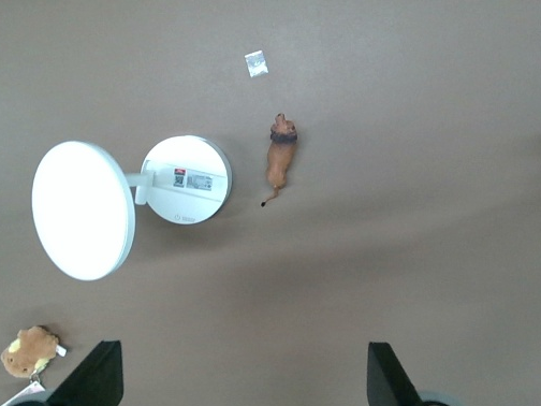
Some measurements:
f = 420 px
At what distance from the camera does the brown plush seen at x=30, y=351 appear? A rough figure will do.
Looking through the camera, the brown plush seen at x=30, y=351 is about 61 cm away.

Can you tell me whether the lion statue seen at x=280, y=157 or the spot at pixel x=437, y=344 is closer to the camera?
Of the spot at pixel x=437, y=344 and the lion statue seen at x=280, y=157, the one nearer the lens is the lion statue seen at x=280, y=157.

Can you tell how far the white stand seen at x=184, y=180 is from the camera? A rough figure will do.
Seen from the camera, the white stand seen at x=184, y=180 lies at a depth of 55 cm.

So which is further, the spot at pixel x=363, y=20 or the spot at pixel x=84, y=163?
In terms of distance to the camera, between the spot at pixel x=363, y=20 and the spot at pixel x=84, y=163 the larger belongs to the spot at pixel x=363, y=20.

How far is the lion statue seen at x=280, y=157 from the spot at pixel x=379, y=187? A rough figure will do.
Straight-line distance, the lion statue seen at x=280, y=157 to the spot at pixel x=379, y=187: 15 cm.

